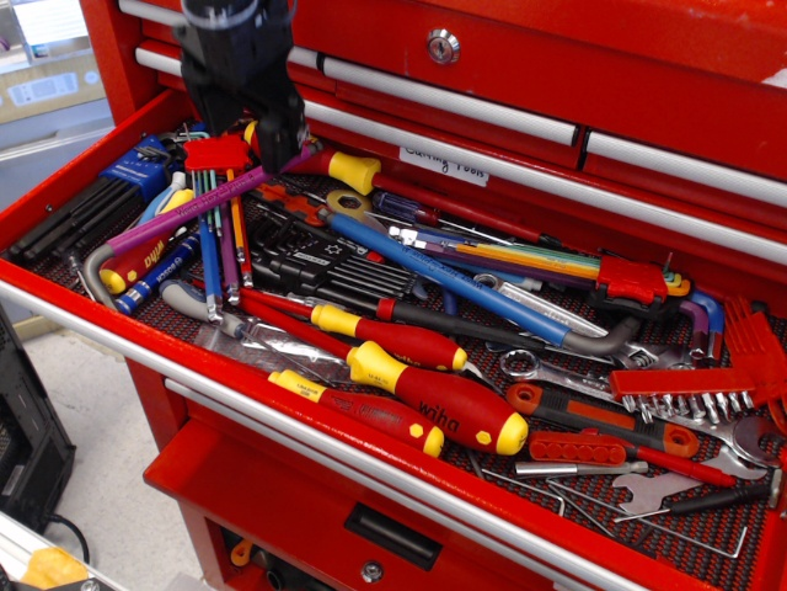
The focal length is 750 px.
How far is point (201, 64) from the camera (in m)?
0.446
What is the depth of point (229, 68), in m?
0.408
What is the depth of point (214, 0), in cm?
37.4
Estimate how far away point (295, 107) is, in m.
0.413
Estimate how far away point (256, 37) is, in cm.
40.2
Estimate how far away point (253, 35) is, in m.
0.400
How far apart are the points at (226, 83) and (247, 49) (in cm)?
2.7
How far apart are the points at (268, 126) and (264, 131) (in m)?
0.003
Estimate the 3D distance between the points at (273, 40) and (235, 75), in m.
0.030
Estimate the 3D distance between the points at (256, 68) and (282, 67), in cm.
1.7
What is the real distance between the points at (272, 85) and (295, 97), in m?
0.016
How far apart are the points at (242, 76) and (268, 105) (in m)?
0.021
